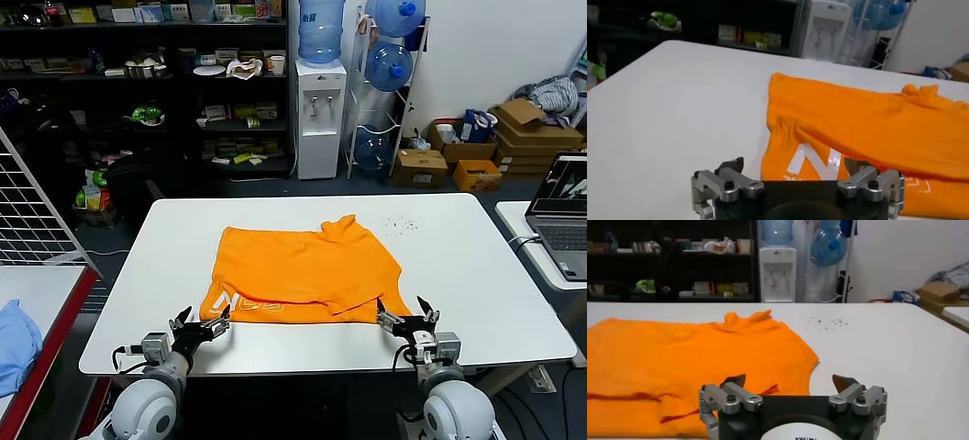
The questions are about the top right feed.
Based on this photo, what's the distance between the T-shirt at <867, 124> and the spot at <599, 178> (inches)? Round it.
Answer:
Approx. 15 inches
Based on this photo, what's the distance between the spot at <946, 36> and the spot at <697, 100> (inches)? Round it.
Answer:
Approx. 100 inches
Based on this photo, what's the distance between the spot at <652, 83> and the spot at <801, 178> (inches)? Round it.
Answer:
Approx. 12 inches
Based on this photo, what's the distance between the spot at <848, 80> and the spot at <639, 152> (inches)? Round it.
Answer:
Approx. 18 inches
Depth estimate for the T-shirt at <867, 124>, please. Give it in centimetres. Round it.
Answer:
Approx. 37 centimetres
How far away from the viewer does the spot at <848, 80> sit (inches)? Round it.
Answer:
Approx. 22 inches
